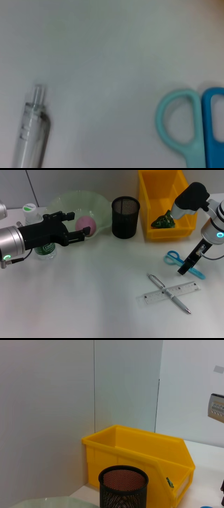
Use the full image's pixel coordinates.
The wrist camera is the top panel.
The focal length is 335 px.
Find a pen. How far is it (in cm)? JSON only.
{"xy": [33, 132], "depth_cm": 18.6}
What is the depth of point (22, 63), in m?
0.199
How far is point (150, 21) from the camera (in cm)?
20.3
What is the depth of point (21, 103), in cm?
19.5
